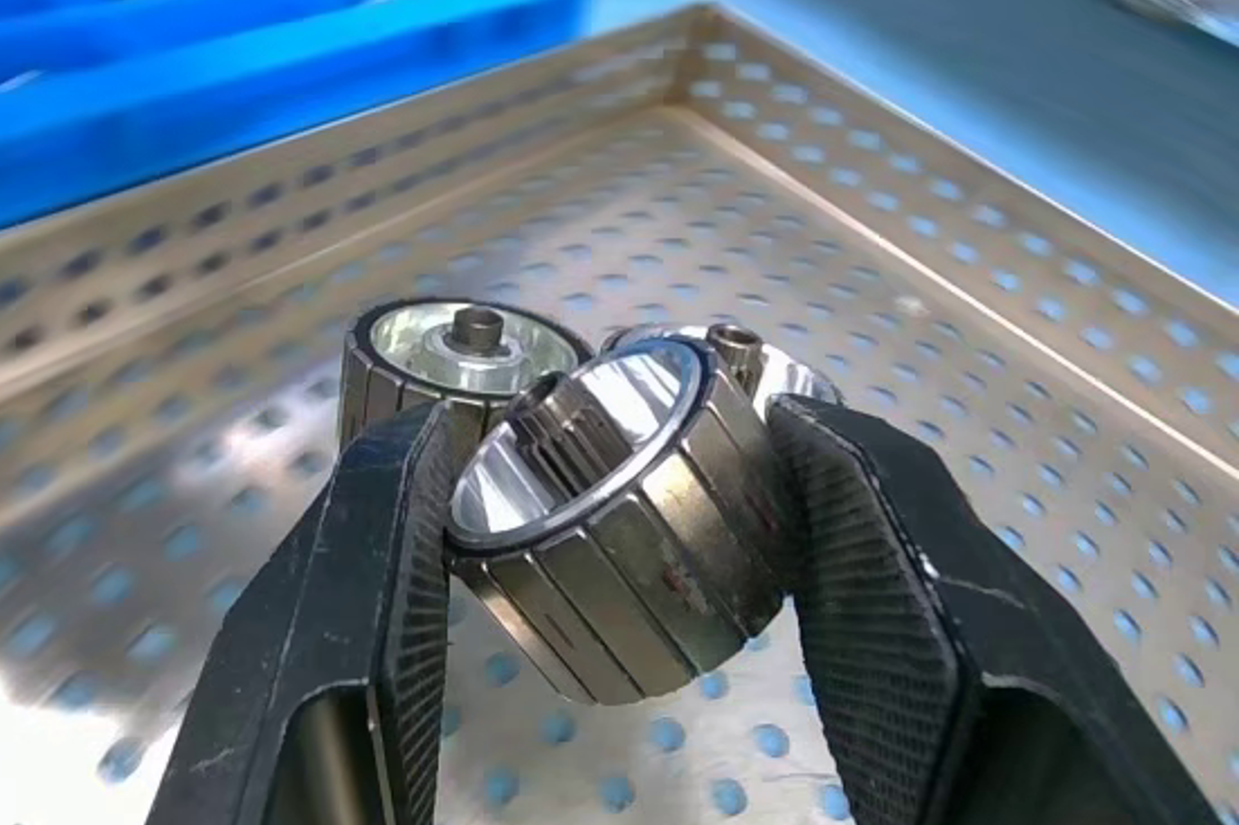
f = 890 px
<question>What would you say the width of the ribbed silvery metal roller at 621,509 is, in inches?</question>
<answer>approximately 1.3 inches</answer>
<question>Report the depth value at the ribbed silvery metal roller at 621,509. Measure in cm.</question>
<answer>approximately 7.8 centimetres</answer>
